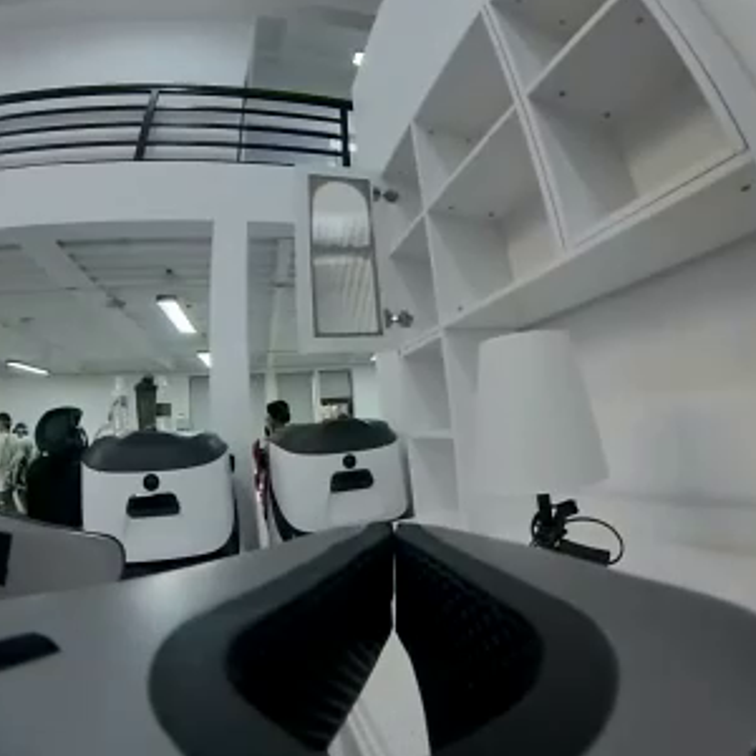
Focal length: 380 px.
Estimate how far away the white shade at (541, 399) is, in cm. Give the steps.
True size ≈ 17.5 cm
Edges: (541, 331), (541, 492)
Size in the image = 492 − 331 = 161 px
Depth = focal length × true size / size in the image = 380 × 17.5 / 161 = 41.3 cm
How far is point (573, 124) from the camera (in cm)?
60.7
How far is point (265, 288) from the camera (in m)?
3.662
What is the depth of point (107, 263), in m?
2.949
